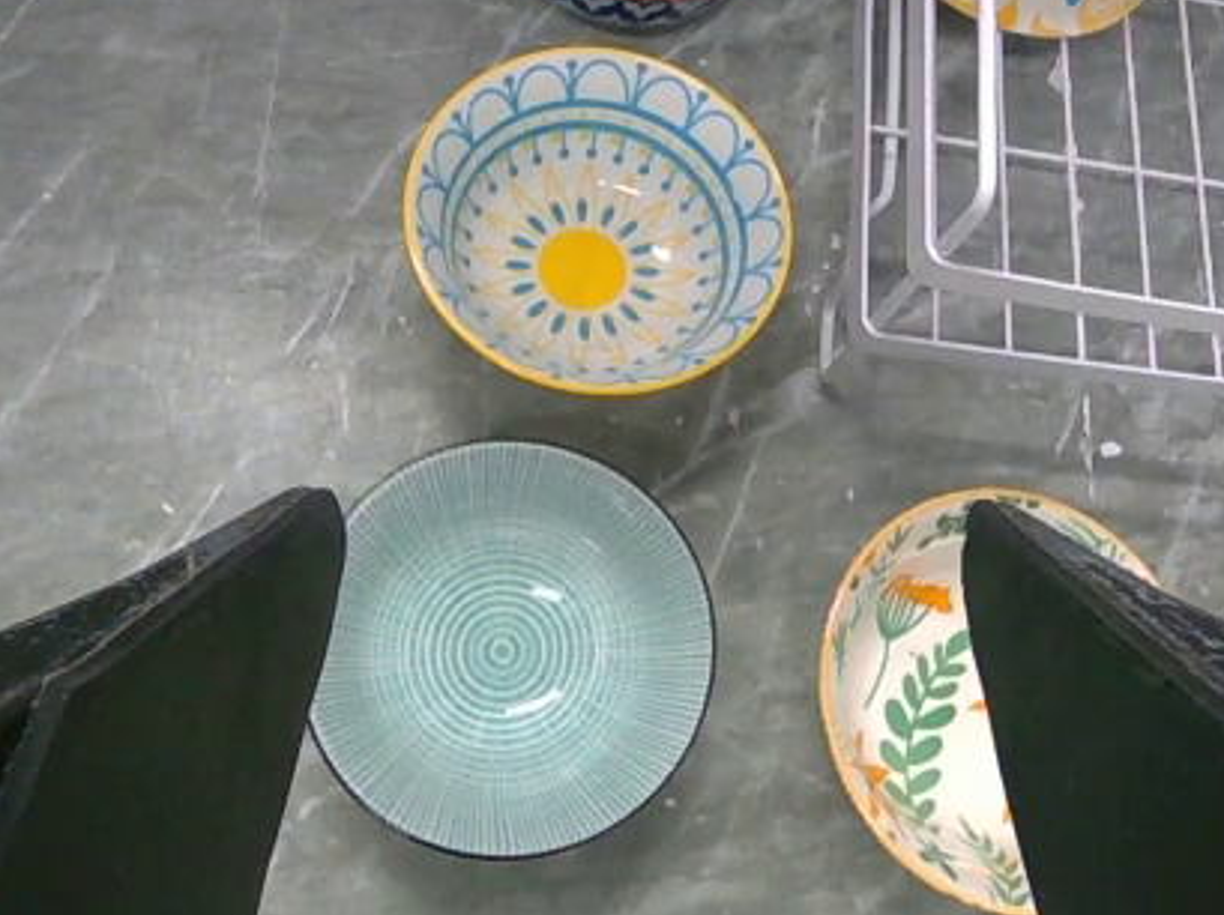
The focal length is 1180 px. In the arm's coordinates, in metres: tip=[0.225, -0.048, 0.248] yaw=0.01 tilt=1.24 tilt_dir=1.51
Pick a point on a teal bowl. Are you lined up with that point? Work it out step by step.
Teal bowl: at (519, 671)
Spot straight below the gripper: (524, 691)
Offset right in the picture ≈ -0.002 m
Offset up in the picture ≈ 0.006 m
Picture right, in the arm's axes = (cos(yaw), sin(yaw)) = (cos(0.01), sin(0.01)) = (1.000, 0.010)
Picture up, in the arm's axes = (-sin(yaw), cos(yaw)) = (-0.010, 1.000)
Move = offset right * picture right + offset up * picture up = -0.002 * (1.000, 0.010) + 0.006 * (-0.010, 1.000) = (-0.002, 0.006) m
Goal = tip + move = (0.225, -0.048) + (-0.002, 0.006) = (0.223, -0.042) m
Length of the move = sqrt((-0.002)^2 + 0.006^2) = 0.006 m
Lined up (within 0.02 m)? 0.006 < 0.02, so yes
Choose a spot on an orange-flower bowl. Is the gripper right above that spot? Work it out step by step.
Orange-flower bowl: at (905, 707)
Spot straight below the gripper: (524, 691)
Offset right in the picture ≈ 0.124 m
Offset up in the picture ≈ -0.002 m
Picture right, in the arm's axes = (cos(yaw), sin(yaw)) = (cos(0.01), sin(0.01)) = (1.000, 0.010)
Picture up, in the arm's axes = (-sin(yaw), cos(yaw)) = (-0.010, 1.000)
Move = offset right * picture right + offset up * picture up = 0.124 * (1.000, 0.010) + (-0.002) * (-0.010, 1.000) = (0.124, -0.001) m
Goal = tip + move = (0.225, -0.048) + (0.124, -0.001) = (0.349, -0.049) m
Length of the move = sqrt(0.124^2 + (-0.001)^2) = 0.124 m
Lined up (within 0.02 m)? 0.124 >= 0.02, so no
